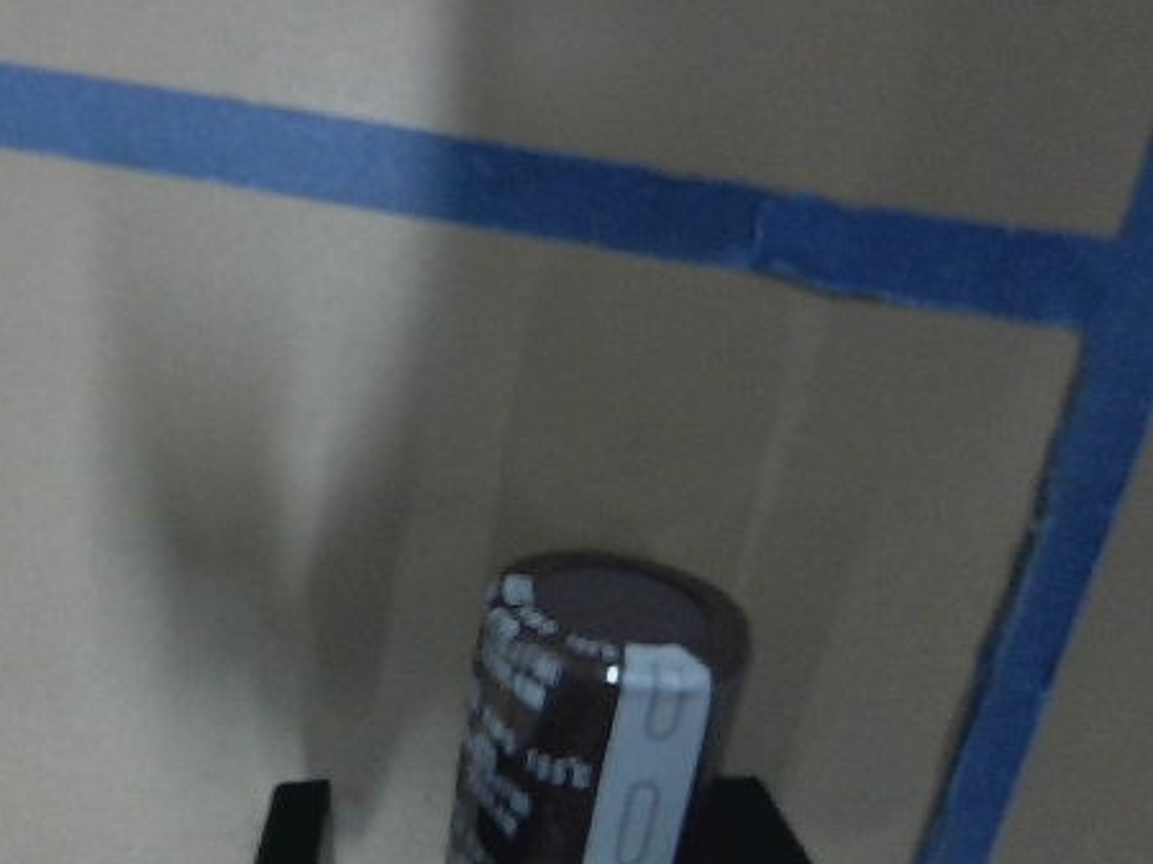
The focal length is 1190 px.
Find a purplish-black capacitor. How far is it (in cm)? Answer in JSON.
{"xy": [611, 660], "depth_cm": 12.2}
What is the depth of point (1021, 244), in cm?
13.0
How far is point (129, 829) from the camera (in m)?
0.168
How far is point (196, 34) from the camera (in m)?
0.134
